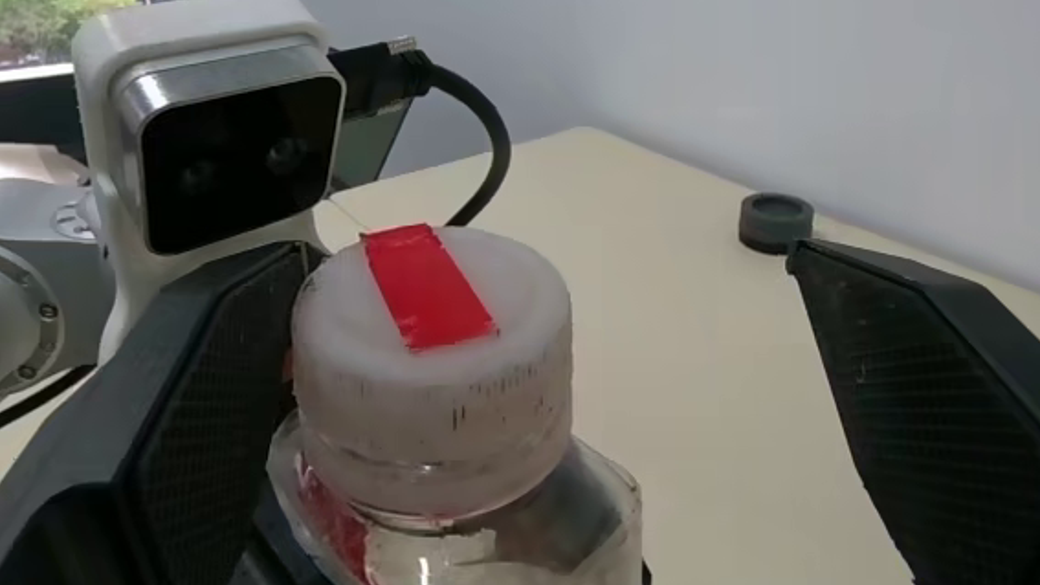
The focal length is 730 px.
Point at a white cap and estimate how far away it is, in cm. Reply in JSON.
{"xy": [450, 430], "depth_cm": 8.4}
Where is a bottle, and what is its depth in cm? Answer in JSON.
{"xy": [437, 485], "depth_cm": 8.7}
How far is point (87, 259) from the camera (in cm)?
20.6
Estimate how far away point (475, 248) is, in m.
0.110
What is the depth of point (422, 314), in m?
0.092
